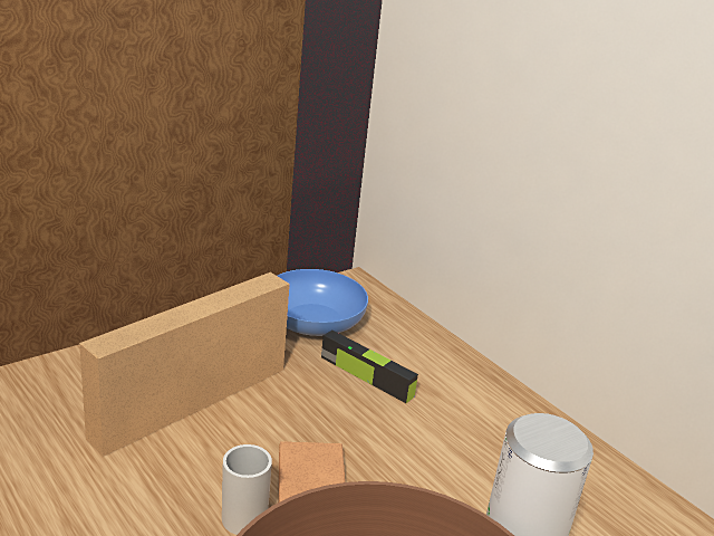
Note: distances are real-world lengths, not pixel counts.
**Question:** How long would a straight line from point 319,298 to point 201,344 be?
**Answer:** 22 cm.

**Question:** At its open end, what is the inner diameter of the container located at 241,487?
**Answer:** 3 cm.

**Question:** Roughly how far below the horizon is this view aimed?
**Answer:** 28°.

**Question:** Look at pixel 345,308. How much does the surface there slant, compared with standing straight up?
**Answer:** 59°.

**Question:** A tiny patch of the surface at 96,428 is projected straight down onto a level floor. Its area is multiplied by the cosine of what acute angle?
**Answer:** 90°.

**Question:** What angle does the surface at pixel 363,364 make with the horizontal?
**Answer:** 90°.

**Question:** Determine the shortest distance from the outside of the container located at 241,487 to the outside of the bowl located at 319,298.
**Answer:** 21 cm.

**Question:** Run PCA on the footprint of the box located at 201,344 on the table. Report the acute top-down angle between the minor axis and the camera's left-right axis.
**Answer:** 41°.

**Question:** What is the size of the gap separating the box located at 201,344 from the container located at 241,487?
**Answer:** 10 cm.

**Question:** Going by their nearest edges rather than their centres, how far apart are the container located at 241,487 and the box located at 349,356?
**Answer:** 18 cm.

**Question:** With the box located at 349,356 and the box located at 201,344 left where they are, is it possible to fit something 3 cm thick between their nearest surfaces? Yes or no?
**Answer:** Yes.

